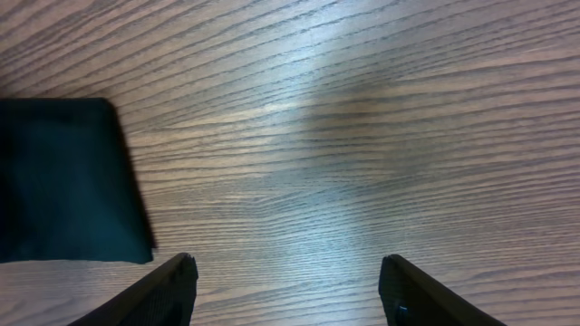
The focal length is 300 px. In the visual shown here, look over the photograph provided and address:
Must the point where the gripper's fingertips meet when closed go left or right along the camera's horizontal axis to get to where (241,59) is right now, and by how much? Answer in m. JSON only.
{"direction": "left", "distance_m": 0.033}

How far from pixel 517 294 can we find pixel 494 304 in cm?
1.9

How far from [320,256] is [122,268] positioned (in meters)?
0.20

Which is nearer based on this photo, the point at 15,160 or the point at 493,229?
the point at 493,229

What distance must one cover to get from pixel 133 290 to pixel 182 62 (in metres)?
0.19

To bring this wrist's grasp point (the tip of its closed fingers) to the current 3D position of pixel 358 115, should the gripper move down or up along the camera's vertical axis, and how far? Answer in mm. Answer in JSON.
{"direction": "up", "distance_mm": 68}

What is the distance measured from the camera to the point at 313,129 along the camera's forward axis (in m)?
0.22

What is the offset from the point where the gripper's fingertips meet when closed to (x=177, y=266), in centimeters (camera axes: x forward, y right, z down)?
(-1.5, -3.0, -0.6)

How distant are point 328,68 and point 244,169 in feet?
0.34

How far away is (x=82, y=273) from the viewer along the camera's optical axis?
31.2 cm

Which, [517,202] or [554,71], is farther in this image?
[517,202]

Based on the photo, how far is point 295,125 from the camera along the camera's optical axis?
0.22 metres

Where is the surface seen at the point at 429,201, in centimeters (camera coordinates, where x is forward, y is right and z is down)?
(22.5, 10.9, 3.0)

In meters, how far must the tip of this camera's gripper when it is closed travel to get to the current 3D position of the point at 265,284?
0.20

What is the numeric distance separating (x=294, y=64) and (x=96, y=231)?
237 millimetres

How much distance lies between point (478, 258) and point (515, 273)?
0.03 metres

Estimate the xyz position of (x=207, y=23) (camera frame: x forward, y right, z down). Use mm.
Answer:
(208, -56, -99)

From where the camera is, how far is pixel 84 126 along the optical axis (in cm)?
23.8

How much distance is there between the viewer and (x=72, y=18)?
0.22 meters

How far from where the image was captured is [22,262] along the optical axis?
32.1cm

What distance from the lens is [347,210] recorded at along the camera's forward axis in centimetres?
23.8

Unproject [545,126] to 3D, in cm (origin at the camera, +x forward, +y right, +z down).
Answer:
(19.5, 17.3, -2.4)

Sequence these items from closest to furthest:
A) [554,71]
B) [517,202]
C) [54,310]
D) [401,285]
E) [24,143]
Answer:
[401,285]
[554,71]
[517,202]
[24,143]
[54,310]

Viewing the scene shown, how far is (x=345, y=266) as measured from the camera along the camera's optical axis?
10.09 inches

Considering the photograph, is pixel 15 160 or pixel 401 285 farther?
pixel 15 160

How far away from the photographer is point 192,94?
0.744 feet

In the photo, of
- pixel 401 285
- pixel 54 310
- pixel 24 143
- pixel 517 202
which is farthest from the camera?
pixel 54 310
